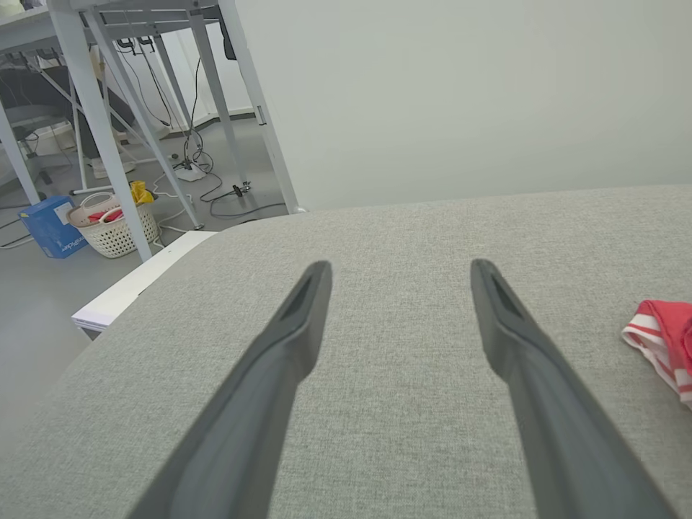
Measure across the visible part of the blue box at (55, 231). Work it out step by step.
Physical span ≈ 23.0 cm
Opposite edges: (42, 201), (67, 256)
Span in pixels = √((67 − 42)² + (256 − 201)²) = 60 px
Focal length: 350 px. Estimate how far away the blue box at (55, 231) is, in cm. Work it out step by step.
Distance = focal length × physical span / span in pixels = 350 × 23.0 / 60 = 134.2 cm
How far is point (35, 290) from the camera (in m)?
1.248
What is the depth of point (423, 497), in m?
0.169
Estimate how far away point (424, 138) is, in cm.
61.5
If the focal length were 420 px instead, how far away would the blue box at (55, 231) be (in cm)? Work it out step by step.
Distance = focal length × physical span / span in pixels = 420 × 23.0 / 60 = 161.0 cm
